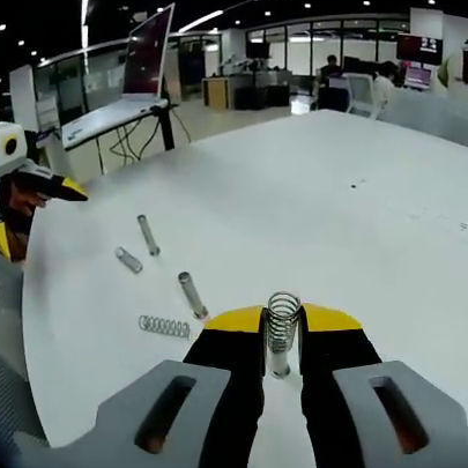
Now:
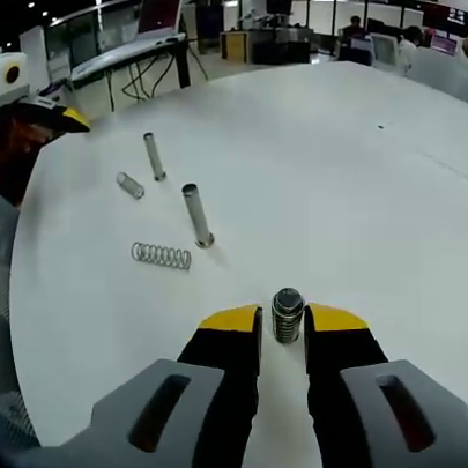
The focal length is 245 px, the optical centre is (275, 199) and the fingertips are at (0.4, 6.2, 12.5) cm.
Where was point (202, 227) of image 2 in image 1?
[197, 302]
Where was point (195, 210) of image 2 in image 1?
[190, 292]
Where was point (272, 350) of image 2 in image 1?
[270, 385]
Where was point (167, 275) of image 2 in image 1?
[171, 342]
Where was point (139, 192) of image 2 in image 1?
[137, 267]
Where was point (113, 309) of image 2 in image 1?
[127, 369]
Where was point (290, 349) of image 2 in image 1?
[286, 380]
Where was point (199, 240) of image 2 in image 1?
[195, 313]
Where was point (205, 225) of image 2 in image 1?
[199, 302]
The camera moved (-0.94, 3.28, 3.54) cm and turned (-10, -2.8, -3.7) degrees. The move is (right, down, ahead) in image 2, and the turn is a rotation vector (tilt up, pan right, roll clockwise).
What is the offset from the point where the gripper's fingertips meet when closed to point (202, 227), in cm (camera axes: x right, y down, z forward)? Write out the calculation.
In image 1: (197, 302)
Lens distortion: too large to triangulate
Depth by eye ≈ 18.5 cm
Right of the camera ≈ -5.7 cm
Down from the camera ≈ 2.2 cm
From the fingertips = (right, down, depth) - fingertips = (-5.7, 2.2, 18.5) - (0.4, 6.2, 12.5) = (-6.1, -4.0, 6.0) cm
If I closed now, would that point be between the fingertips? no
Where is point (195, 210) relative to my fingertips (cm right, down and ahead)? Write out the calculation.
In image 1: (190, 292)
Lens distortion: too large to triangulate
Depth by eye ≈ 17.2 cm
Right of the camera ≈ -5.8 cm
Down from the camera ≈ 0.8 cm
From the fingertips = (right, down, depth) - fingertips = (-5.8, 0.8, 17.2) - (0.4, 6.2, 12.5) = (-6.2, -5.4, 4.7) cm
If I closed now, would that point be between the fingertips? no
